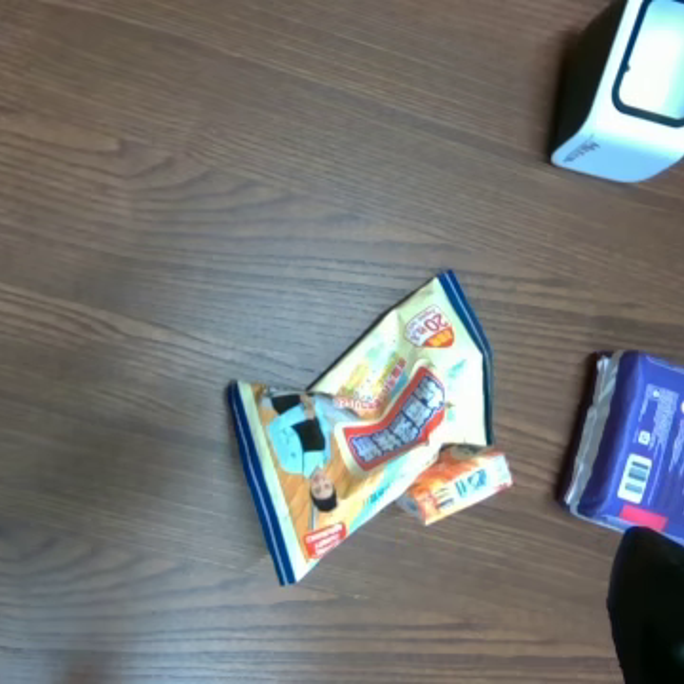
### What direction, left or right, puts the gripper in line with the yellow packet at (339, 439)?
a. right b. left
a

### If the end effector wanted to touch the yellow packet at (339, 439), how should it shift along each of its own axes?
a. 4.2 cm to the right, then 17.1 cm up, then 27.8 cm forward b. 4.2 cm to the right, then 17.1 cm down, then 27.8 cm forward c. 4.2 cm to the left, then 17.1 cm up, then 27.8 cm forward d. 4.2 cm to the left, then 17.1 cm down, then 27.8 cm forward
b

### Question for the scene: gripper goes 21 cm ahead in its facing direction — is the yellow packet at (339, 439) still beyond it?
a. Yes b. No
a

